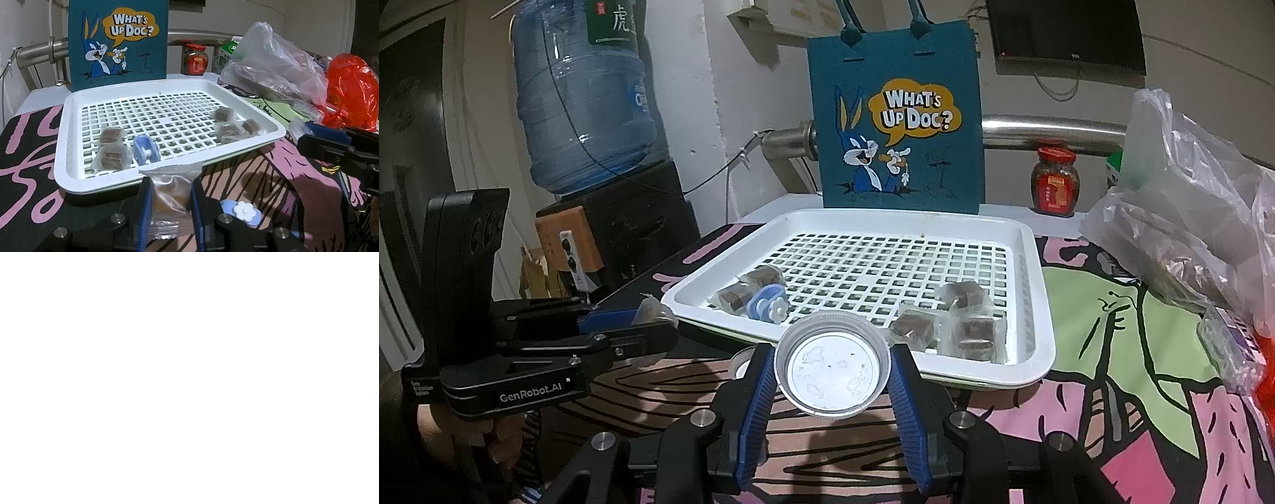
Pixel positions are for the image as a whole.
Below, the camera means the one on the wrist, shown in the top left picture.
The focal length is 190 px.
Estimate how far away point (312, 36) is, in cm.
168.8
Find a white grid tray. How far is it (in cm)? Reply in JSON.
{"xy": [65, 140], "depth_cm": 20.5}
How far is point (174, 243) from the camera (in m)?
0.149
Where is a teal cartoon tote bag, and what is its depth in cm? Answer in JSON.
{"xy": [120, 29], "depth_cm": 41.6}
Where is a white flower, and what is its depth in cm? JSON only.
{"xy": [240, 211], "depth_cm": 15.2}
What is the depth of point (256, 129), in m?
0.271
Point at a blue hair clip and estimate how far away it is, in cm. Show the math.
Location: (146, 148)
Opposite edges: (133, 152), (157, 146)
Size in the image = sqrt((157 - 133)^2 + (152 - 146)^2) = 25 px
Actual size ≈ 2.8 cm
Distance = focal length * actual size / size in the image = 190 * 2.8 / 25 = 21.3 cm
